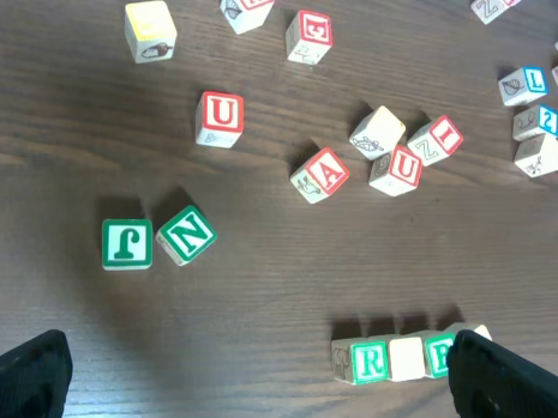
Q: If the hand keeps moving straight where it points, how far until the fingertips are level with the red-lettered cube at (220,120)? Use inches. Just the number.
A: 8.4
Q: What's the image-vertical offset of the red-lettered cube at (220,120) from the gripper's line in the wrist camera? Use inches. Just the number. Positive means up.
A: +0.4
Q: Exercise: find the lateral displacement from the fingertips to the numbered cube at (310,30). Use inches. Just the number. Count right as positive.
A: +1.8
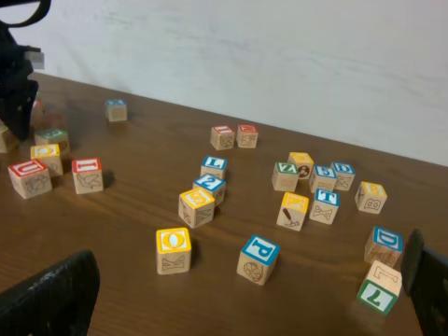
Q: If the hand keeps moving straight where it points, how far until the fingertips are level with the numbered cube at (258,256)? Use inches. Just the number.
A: 5.8
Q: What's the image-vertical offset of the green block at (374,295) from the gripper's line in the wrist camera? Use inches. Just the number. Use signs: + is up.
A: -6.2
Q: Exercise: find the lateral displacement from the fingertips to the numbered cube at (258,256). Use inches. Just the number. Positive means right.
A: +0.3
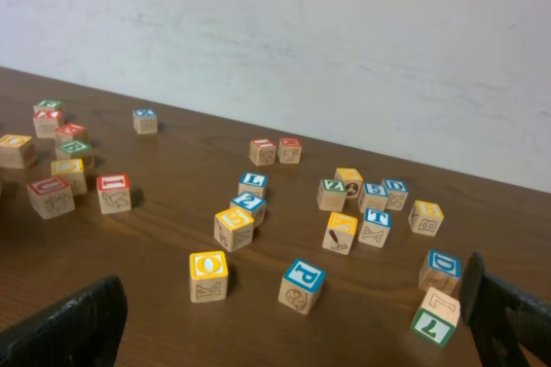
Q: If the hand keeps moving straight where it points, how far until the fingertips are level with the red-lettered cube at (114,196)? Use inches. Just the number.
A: 9.4
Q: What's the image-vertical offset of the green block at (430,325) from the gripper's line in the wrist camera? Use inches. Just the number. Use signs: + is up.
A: -6.2
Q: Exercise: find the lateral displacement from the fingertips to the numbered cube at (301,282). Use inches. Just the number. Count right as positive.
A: +0.3
